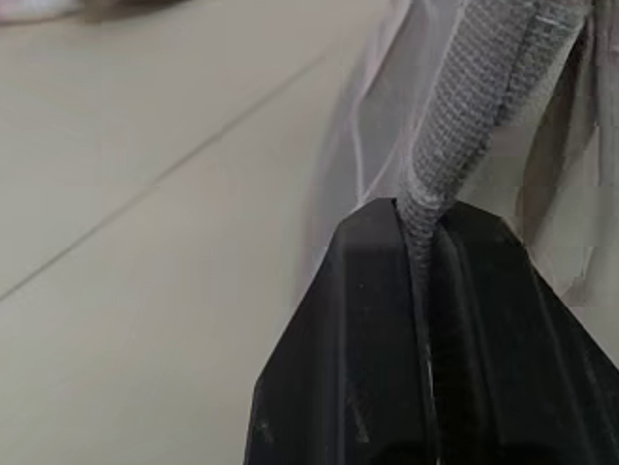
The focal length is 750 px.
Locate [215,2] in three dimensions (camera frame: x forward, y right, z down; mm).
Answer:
(462, -59, -145)

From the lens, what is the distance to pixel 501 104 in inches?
3.08

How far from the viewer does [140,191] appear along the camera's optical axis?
0.997 ft

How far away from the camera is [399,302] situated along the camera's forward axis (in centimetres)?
7.1

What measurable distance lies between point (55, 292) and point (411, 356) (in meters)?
0.221

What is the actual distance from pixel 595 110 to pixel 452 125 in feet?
0.077

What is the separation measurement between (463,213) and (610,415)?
0.026 metres

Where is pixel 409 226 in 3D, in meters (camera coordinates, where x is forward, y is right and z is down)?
(0.082, 0.011, -0.001)

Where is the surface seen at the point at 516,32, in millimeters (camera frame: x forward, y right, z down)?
(75, 21, -21)

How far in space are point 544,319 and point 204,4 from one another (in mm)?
434

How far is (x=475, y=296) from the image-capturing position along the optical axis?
0.232 ft

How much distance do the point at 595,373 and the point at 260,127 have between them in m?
0.259

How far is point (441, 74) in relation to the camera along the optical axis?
0.079 m

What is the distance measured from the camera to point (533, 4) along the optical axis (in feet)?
0.240

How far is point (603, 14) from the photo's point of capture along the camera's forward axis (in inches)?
3.09

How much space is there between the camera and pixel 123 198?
0.303 metres

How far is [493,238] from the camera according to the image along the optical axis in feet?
0.248
